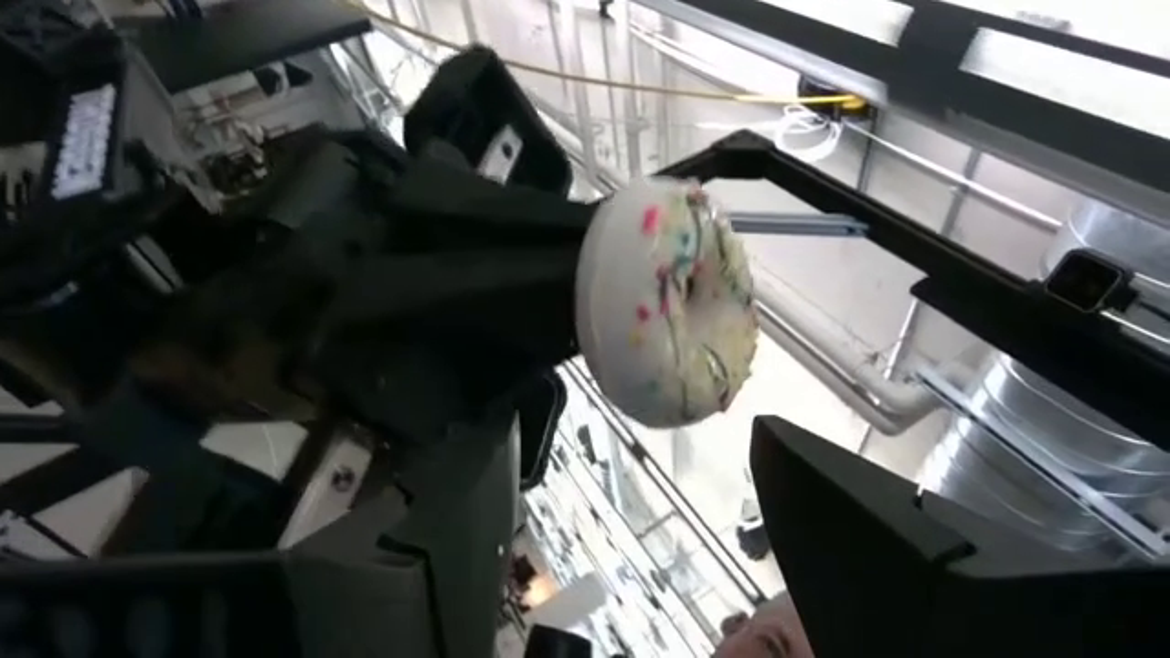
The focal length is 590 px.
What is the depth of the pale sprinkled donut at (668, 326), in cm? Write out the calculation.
Real size ≈ 5.0 cm
Edge pixels: (667, 180), (667, 426)
Size in the image = 426 − 180 = 246 px
Depth = focal length × real size ÷ size in the image = 590 × 5.0 ÷ 246 = 12.0 cm
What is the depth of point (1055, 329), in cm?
52.6
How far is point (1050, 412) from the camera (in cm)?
153.9
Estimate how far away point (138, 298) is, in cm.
16.4
